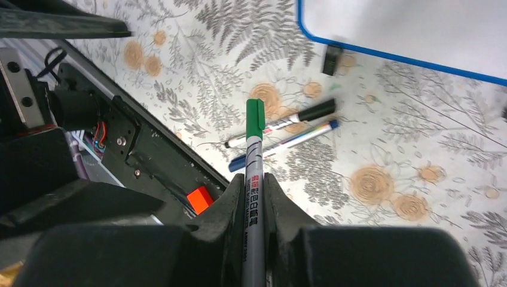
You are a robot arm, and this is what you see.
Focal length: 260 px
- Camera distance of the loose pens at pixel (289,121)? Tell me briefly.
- It's roughly 11.1 inches from the lens.
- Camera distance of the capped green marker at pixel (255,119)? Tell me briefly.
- It's roughly 6.9 inches from the lens.
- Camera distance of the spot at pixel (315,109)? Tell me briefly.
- It's roughly 10.5 inches from the lens.
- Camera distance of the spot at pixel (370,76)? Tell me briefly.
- It's roughly 9.8 inches from the lens.
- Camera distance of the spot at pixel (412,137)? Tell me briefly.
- It's roughly 9.5 inches from the lens.
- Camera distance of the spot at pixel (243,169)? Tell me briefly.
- It's roughly 12.8 inches from the lens.
